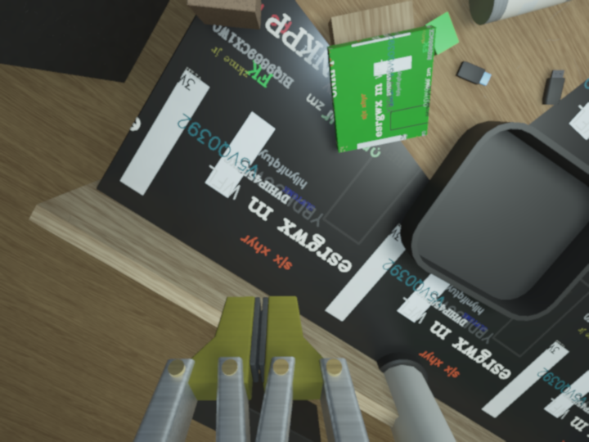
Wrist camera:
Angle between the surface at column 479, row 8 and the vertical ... 0 deg
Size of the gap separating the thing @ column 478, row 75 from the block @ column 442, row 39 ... 0.9 inches
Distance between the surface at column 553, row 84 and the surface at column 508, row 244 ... 8.4 inches
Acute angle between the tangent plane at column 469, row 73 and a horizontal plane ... 0 deg
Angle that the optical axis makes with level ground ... 72 deg
